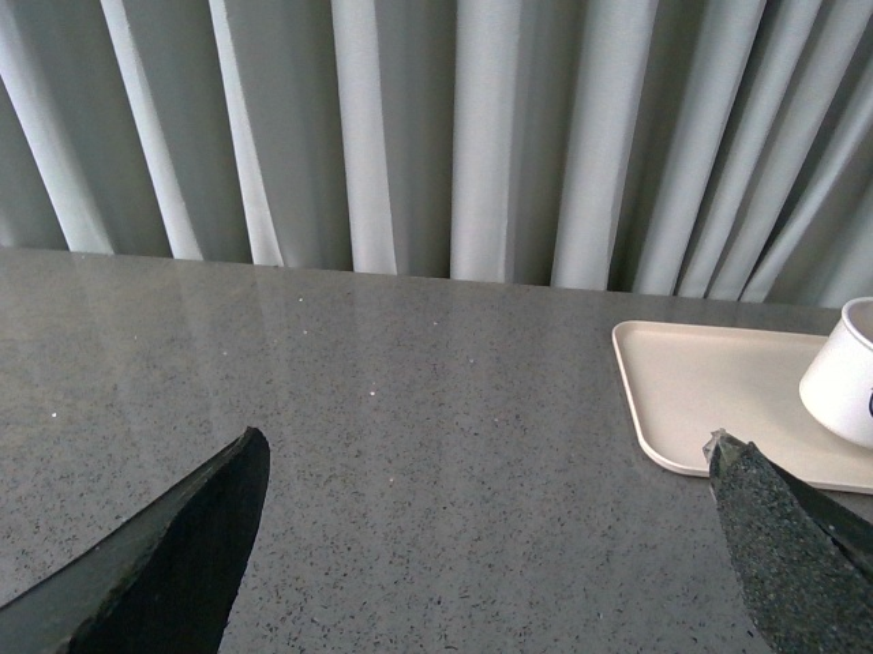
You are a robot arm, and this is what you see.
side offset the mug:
right 30.3 cm
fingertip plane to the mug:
26.5 cm
